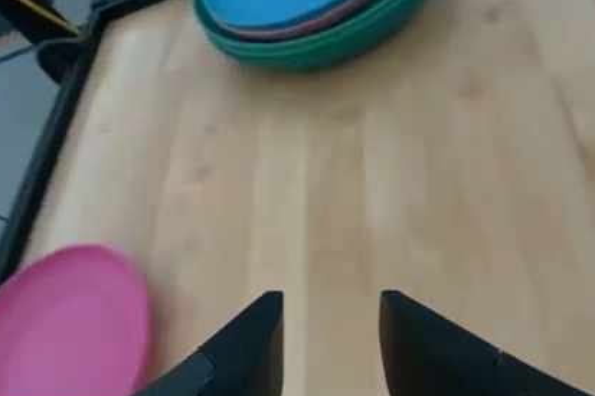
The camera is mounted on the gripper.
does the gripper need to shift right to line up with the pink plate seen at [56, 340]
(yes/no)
No.
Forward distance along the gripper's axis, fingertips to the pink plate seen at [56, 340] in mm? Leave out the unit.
237
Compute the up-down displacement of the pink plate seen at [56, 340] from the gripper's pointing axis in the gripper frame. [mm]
156 down
